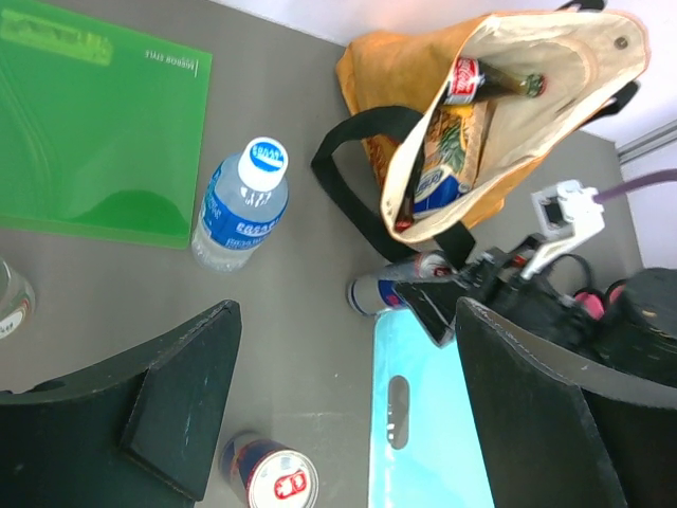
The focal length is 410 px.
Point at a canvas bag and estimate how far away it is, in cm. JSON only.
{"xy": [590, 55], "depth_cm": 47.4}
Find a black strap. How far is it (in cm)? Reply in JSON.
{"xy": [391, 121], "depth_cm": 37.0}
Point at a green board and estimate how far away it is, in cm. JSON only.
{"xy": [104, 101], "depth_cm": 44.3}
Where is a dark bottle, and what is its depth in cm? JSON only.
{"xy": [476, 82], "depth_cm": 51.3}
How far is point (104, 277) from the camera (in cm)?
40.2
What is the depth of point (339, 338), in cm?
48.9
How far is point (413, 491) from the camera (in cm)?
47.5
